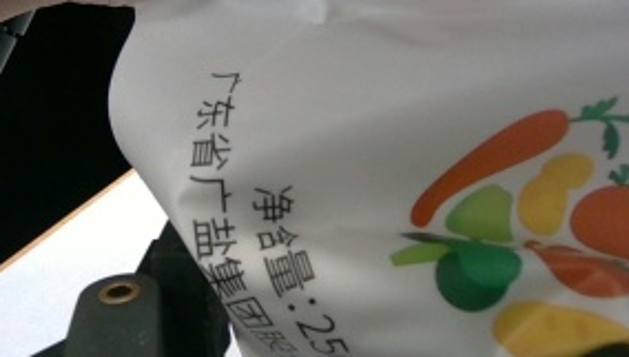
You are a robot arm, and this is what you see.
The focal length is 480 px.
Depth reading at the soft white plastic pouch located at 428,191 (meters)? Answer in a sentence.
Answer:
The soft white plastic pouch located at 428,191 lies at roughly 0.064 metres from the camera.
How far does the surface at 517,162 lie from the point of view of this shot (meters)? Answer in a sentence.
Answer:
From the look of it, the surface at 517,162 is 0.062 metres from the camera.
Where along the depth axis is the surface at 495,293, counting from the camera (meters)? Answer in a sentence.
Answer:
Looking through the camera, the surface at 495,293 is about 0.062 metres away.
Roughly how far is the soft white plastic pouch located at 428,191 from the surface at 297,267 in the actual scene (meters)? Answer in a sentence.
Answer:
The estimated distance from the surface at 297,267 to the soft white plastic pouch located at 428,191 is 0.020 metres.
depth from camera for the surface at 355,313
I need it in meters. Answer in a sentence.
Answer:
The distance from the camera to the surface at 355,313 is 0.065 metres.
How far is the surface at 355,313 to the surface at 331,180 (meters)? Answer in a sentence.
Answer:
The straight-line distance between the surface at 355,313 and the surface at 331,180 is 0.018 metres.
Less than 0.16 metres from the camera: is that where the surface at 297,267 is?
Answer:
yep
Less than 0.09 metres between the lens and the surface at 466,211?
Answer:
yep
